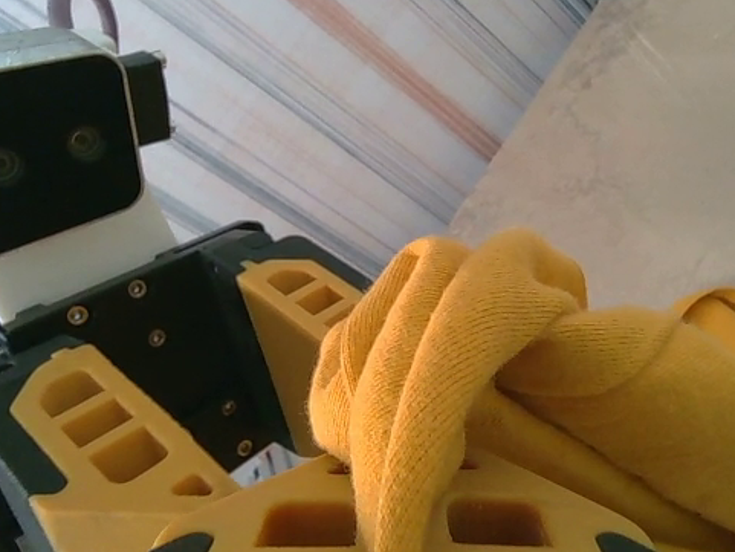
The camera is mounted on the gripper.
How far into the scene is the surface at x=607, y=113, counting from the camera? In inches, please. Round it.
24 inches
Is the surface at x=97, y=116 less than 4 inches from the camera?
nope
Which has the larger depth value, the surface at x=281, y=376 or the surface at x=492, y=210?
the surface at x=492, y=210
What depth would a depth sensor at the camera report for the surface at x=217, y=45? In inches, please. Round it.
27 inches
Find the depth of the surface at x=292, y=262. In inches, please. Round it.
6 inches
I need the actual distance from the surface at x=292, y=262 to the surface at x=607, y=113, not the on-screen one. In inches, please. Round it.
21 inches
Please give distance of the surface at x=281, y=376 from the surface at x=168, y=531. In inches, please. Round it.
4 inches
